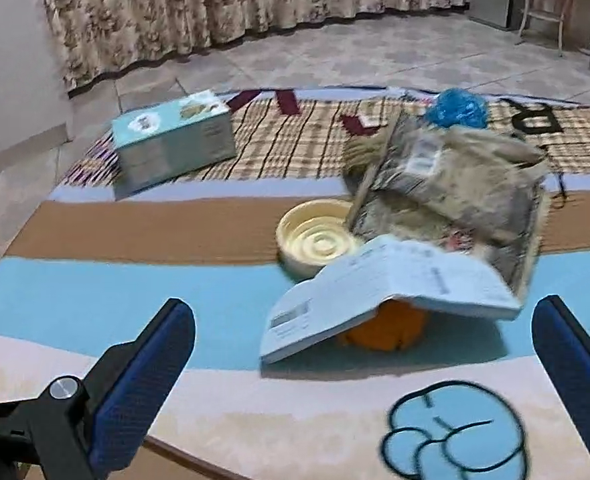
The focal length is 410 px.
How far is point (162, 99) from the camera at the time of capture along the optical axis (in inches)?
67.64

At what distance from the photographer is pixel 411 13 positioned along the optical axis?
257.8cm

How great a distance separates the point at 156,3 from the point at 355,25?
1.253 meters

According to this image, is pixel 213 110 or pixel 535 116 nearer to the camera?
pixel 213 110

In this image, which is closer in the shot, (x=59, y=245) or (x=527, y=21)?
(x=59, y=245)

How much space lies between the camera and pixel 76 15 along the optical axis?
1667 mm

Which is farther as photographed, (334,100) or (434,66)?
(434,66)

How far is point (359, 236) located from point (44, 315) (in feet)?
0.741

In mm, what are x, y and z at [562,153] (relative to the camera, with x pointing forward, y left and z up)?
(346, -266, 82)

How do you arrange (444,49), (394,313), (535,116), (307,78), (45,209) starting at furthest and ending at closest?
1. (444,49)
2. (307,78)
3. (535,116)
4. (45,209)
5. (394,313)

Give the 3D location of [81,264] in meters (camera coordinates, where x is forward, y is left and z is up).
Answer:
(0.289, 0.165, -0.023)

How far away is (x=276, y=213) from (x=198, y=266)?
0.073m

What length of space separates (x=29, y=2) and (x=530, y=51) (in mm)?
2574

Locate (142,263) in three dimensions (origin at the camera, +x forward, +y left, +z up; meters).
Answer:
(0.287, 0.111, -0.019)

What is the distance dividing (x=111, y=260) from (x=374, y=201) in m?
0.196

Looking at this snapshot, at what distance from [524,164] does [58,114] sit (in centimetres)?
174.5

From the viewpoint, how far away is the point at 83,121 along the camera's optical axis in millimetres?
1656

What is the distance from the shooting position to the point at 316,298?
22.3 centimetres

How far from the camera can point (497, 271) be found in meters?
0.233

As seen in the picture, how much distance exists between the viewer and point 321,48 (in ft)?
6.733

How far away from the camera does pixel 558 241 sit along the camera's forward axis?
25.9cm

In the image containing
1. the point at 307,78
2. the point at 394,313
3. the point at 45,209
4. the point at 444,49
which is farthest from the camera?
the point at 444,49

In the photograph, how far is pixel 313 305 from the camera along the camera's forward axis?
0.220 m
